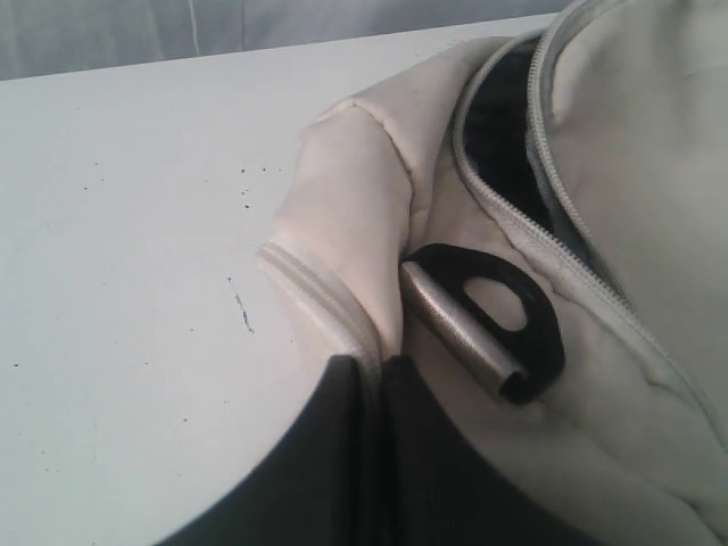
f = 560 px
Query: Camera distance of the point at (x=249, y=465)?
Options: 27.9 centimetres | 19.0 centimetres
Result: 27.9 centimetres
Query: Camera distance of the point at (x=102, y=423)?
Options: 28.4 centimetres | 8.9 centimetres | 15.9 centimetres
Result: 28.4 centimetres
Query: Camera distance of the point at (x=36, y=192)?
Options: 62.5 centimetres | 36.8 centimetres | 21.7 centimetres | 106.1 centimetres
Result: 36.8 centimetres
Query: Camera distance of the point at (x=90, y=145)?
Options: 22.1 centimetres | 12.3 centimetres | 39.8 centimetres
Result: 39.8 centimetres
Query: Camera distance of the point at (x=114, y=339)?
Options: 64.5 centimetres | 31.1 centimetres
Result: 31.1 centimetres
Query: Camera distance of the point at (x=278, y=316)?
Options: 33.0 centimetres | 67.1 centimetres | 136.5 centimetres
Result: 33.0 centimetres
